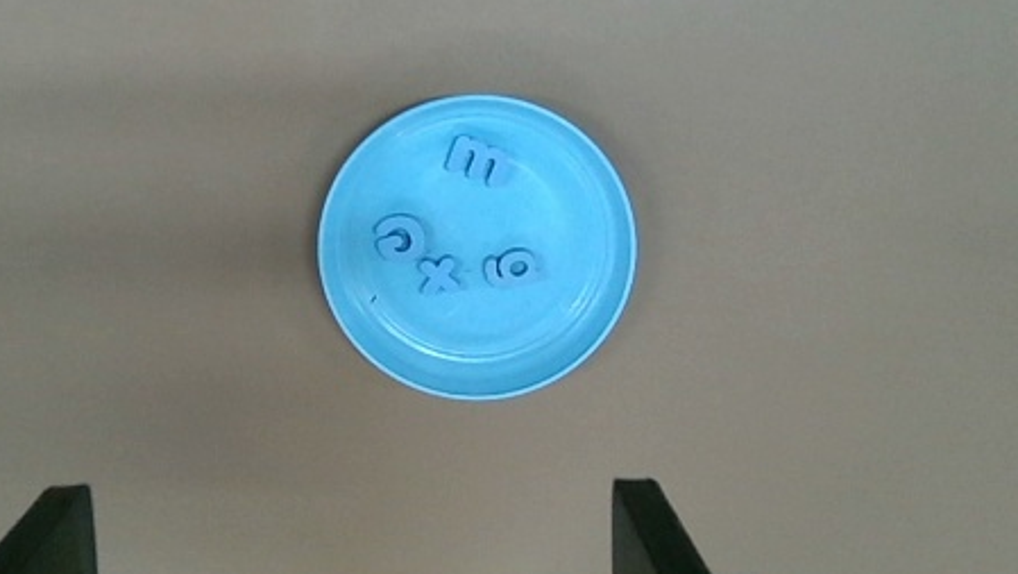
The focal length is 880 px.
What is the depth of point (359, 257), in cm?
56.2
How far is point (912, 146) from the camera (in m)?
0.542
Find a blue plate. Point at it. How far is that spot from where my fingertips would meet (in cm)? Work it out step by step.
Where the fingertips would meet: at (353, 495), depth ≈ 16.4 cm
Blue plate: at (479, 239), depth ≈ 56.2 cm
Forward = object depth − fingertip depth = 56.2 − 16.4 = 39.8 cm
Right of the fingertips ≈ 5.4 cm
Down from the fingertips ≈ -1.9 cm
Straight-line distance = √(forward² + right² + down²) = √(39.8² + 5.4² + (-1.9)²) = 40.2 cm
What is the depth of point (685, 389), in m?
0.580
